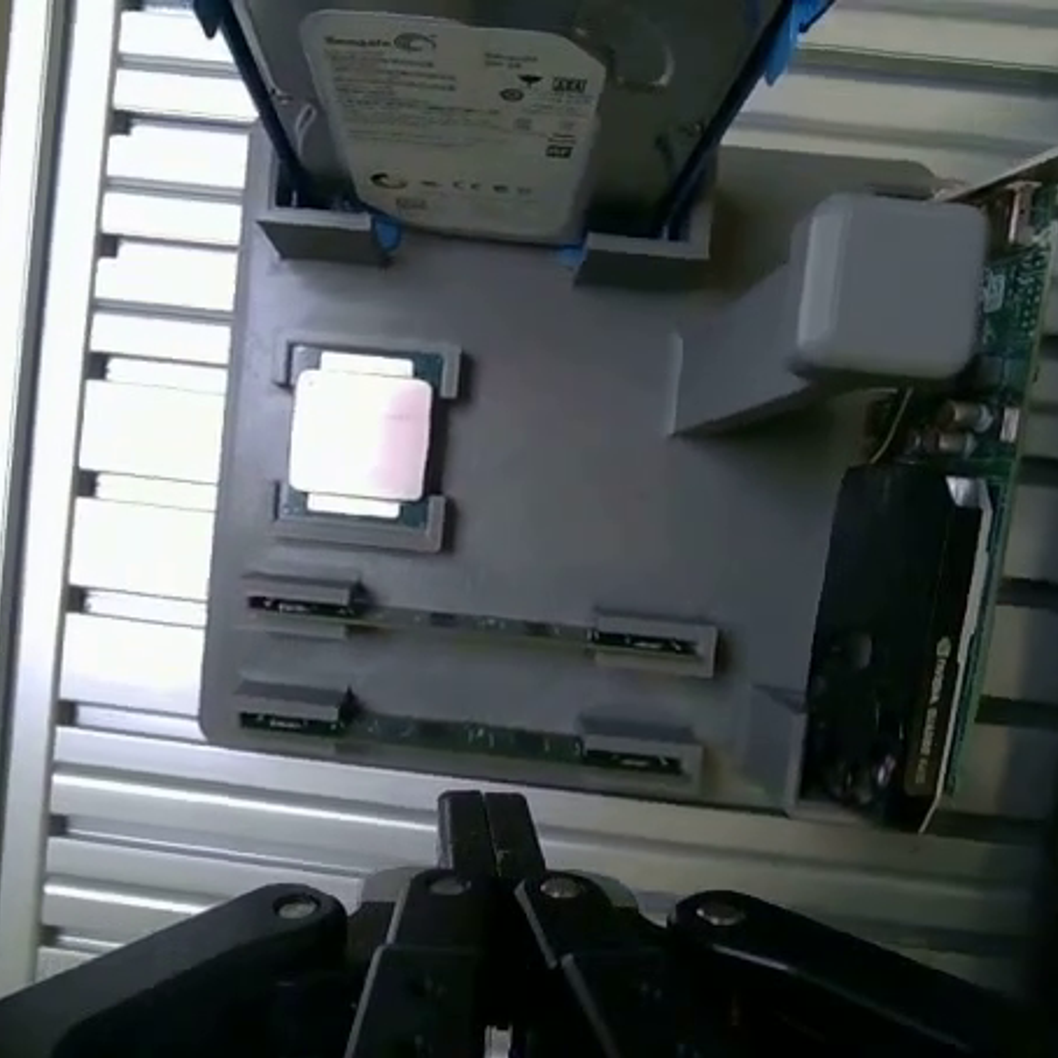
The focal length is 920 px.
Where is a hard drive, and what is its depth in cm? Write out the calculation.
Position in the image: (541, 122)
Opposite edges: (266, 122), (728, 122)
Span in the image = 728 − 266 = 462 px
Physical span ≈ 10.7 cm
Distance = focal length × physical span ÷ span in the image = 920 × 10.7 ÷ 462 = 21.3 cm
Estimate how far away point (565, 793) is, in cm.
30.8
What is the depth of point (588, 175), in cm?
23.2
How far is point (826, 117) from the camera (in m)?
0.292
